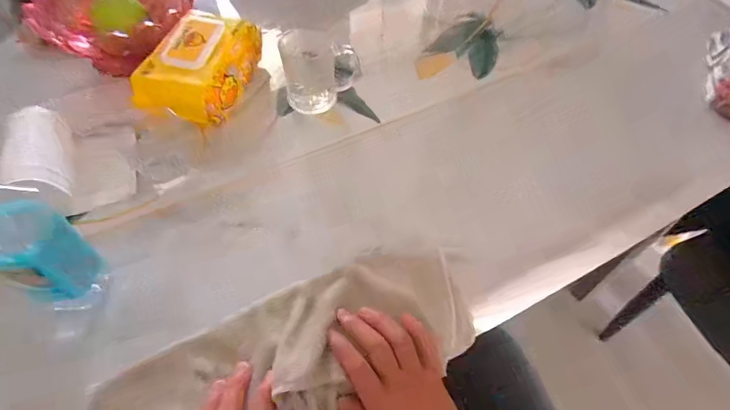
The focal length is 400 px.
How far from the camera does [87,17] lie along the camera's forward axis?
0.672 metres

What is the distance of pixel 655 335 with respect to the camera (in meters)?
0.911

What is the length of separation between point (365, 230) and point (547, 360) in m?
1.010

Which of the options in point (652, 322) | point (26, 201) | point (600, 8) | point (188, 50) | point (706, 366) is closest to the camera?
point (26, 201)

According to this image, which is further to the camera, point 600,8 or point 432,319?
point 600,8

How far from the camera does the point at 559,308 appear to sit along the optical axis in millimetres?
1185

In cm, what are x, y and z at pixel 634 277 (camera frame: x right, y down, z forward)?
(73.4, 19.9, 107.9)

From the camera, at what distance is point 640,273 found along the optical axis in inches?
42.17

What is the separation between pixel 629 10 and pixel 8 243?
3.097 feet

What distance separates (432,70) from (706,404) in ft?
2.996

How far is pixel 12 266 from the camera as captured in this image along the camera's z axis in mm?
318

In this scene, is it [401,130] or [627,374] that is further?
[627,374]

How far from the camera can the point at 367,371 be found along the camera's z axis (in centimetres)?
35.2

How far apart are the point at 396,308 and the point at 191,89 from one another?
1.204ft

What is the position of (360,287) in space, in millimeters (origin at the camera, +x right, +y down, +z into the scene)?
(-4, 82, 393)

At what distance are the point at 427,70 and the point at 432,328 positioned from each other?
1.392 feet

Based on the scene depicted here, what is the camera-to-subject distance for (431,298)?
38.6cm

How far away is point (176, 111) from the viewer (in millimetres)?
494

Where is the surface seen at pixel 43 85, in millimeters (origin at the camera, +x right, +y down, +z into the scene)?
(-500, -186, 616)

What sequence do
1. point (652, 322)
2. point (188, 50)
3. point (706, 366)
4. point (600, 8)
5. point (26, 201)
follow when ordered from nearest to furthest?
point (26, 201) < point (188, 50) < point (600, 8) < point (706, 366) < point (652, 322)

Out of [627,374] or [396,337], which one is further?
[627,374]

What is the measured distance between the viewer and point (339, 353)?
354 mm

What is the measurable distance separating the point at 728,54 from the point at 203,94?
75.1 centimetres
